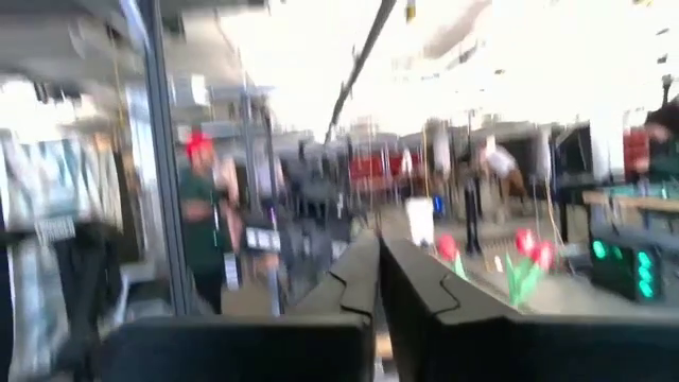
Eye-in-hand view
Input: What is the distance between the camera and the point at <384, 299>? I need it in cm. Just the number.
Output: 9.2
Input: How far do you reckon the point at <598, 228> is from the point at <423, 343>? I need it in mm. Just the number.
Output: 4160
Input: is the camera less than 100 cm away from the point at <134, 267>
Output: No.
